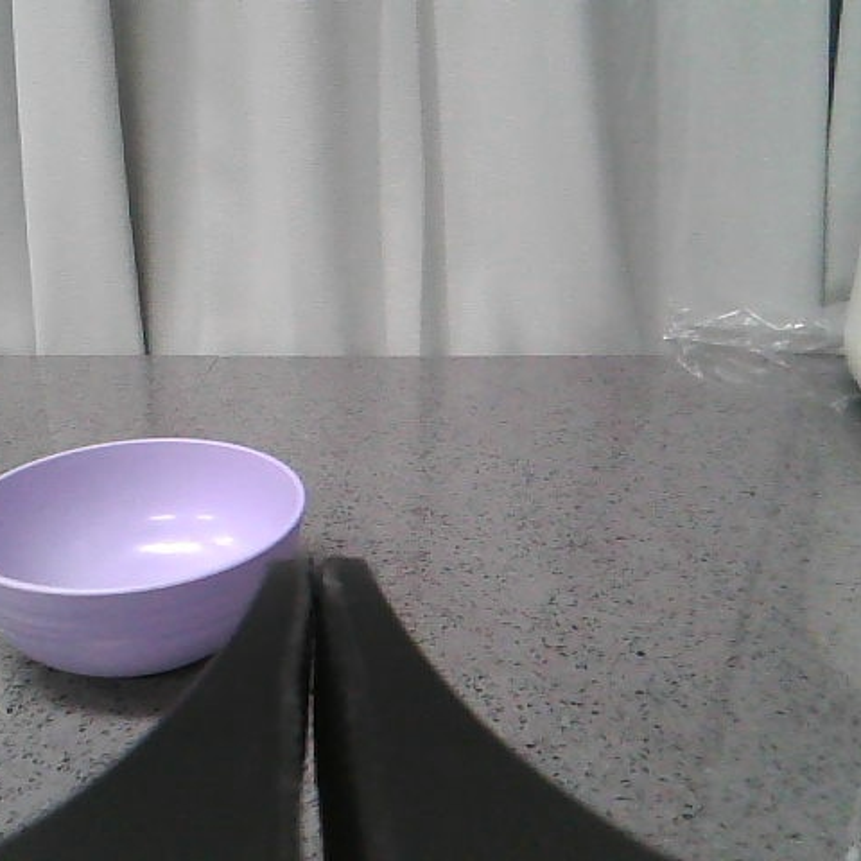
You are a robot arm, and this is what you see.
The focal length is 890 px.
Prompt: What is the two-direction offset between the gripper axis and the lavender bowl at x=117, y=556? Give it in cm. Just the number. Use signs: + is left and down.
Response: [+8.2, +12.7]

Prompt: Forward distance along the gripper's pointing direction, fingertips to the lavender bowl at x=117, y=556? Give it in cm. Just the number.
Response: 23.1

